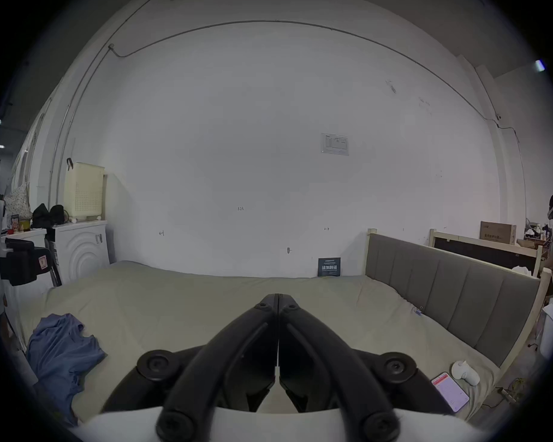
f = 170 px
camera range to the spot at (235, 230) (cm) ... 115.5
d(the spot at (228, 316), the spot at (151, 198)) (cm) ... 109.3
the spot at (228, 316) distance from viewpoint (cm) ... 63.4
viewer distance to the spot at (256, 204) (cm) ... 115.2
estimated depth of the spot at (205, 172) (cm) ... 112.5
